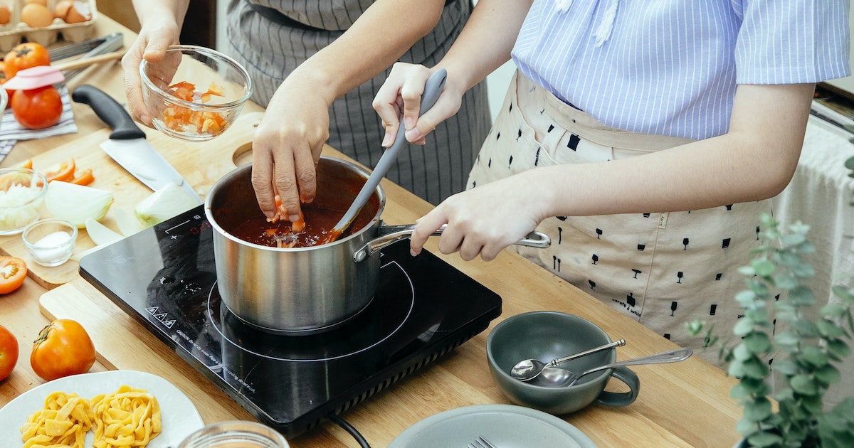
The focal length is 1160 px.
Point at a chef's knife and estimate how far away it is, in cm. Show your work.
Location: (131, 142)
Endpoints: (80, 86), (199, 202)
Apparent size = √((199 − 80)² + (202 − 86)²) = 166 px
Actual size ≈ 20.9 cm
Distance = focal length × actual size / apparent size = 1160 × 20.9 / 166 = 146.0 cm
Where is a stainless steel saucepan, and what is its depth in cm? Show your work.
Location: (302, 269)
Endpoints: (218, 264), (546, 236)
Apparent size = √((546 − 218)² + (264 − 236)²) = 329 px
Actual size ≈ 30.8 cm
Distance = focal length × actual size / apparent size = 1160 × 30.8 / 329 = 108.6 cm
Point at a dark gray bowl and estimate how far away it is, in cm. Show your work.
Location: (549, 347)
Endpoints: (487, 338), (636, 388)
Apparent size = √((636 − 487)² + (388 − 338)²) = 157 px
Actual size ≈ 15.1 cm
Distance = focal length × actual size / apparent size = 1160 × 15.1 / 157 = 111.6 cm
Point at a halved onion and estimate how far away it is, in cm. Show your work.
Location: (77, 202)
Endpoints: (44, 198), (109, 206)
Apparent size = √((109 − 44)² + (206 − 198)²) = 65 px
Actual size ≈ 7.6 cm
Distance = focal length × actual size / apparent size = 1160 × 7.6 / 65 = 135.6 cm
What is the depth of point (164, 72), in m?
1.310
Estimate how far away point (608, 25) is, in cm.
121.7
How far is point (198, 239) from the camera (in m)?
1.240
